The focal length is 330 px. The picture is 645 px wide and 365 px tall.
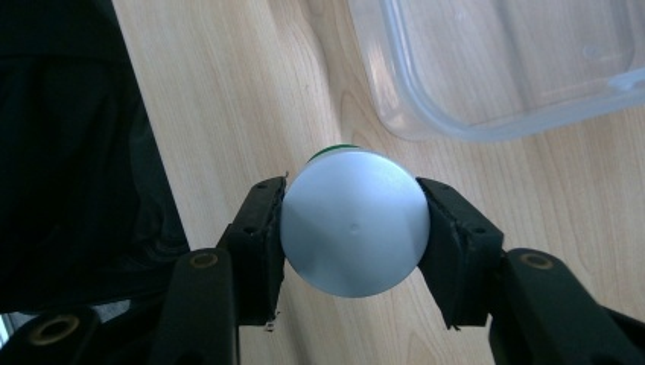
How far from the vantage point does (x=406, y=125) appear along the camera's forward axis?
22.3 centimetres

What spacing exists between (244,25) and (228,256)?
0.195 metres

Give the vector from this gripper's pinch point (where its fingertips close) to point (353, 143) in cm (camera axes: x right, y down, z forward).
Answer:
(1.3, -3.3, 11.2)

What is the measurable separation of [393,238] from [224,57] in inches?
7.41

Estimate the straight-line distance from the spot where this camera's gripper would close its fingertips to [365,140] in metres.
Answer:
0.119

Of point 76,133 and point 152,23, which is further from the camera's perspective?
point 76,133

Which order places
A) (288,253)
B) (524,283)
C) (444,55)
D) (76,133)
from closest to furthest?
(524,283) < (288,253) < (444,55) < (76,133)

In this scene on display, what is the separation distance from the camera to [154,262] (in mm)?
349

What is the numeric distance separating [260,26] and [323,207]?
180 mm

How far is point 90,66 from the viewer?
0.863ft

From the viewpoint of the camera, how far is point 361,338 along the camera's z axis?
23.2cm

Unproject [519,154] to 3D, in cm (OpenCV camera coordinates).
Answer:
(13.4, -1.9, 22.4)

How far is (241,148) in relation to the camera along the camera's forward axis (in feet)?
0.739

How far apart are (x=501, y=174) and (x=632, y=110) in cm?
9.7

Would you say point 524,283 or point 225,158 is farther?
point 225,158

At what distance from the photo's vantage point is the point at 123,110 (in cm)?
28.6

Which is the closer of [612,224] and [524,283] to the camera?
[524,283]

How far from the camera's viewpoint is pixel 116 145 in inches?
11.37

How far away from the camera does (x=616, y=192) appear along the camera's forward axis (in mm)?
225

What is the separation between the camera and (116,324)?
6.1cm

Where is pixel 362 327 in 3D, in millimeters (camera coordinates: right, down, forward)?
(29, 102, 231)

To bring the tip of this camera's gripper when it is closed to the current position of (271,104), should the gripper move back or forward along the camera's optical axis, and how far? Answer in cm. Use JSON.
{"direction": "forward", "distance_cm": 11.1}

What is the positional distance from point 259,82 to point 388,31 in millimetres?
93

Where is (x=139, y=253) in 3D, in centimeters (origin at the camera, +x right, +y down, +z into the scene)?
(-19.3, 7.5, 34.7)

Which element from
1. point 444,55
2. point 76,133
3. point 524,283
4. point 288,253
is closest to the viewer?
point 524,283

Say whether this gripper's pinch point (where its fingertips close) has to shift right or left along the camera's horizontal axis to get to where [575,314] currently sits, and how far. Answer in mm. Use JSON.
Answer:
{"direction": "right", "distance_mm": 32}

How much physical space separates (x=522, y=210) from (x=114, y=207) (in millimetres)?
339
